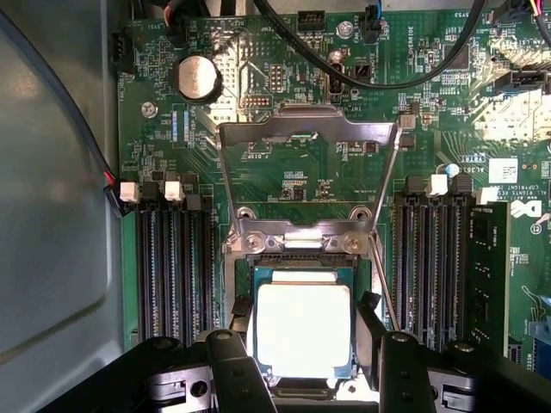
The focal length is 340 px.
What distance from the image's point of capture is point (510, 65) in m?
0.155

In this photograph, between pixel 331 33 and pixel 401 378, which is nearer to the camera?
pixel 401 378

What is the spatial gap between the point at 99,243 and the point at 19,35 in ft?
0.279

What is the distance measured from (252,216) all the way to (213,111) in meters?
0.054

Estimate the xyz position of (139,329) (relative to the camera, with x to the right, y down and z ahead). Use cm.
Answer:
(-6.8, 5.9, 16.8)

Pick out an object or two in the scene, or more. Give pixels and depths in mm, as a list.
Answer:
- green motherboard (284, 172): 163 mm
- cpu (302, 330): 138 mm
- socket (297, 258): 160 mm
- fitted memory stick (488, 274): 139 mm

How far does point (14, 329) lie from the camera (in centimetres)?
10.7

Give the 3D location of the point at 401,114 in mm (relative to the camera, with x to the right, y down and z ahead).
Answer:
(60, -45, 159)

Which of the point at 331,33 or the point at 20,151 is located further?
the point at 331,33

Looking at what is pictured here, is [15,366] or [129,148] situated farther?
[129,148]

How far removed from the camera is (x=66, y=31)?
13.2 cm

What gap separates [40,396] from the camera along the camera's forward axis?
0.387ft

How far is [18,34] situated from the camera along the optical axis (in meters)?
0.107

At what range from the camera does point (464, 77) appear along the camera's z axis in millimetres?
157

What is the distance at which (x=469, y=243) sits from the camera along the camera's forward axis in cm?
15.3

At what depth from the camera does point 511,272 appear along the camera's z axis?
0.525ft

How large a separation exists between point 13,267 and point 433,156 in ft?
0.565
